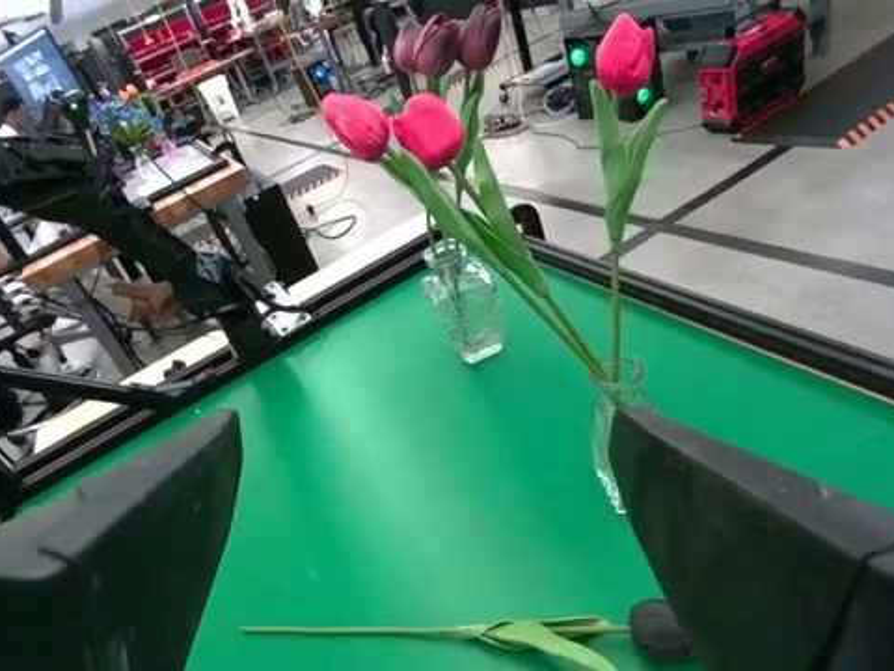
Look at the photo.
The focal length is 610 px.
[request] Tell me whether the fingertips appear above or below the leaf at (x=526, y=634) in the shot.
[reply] Above.
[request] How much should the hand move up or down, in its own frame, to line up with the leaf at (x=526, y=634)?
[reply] 26.2 centimetres down.
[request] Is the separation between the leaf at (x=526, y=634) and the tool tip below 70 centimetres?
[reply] Yes.
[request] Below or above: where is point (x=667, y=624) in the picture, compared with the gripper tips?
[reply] Below.
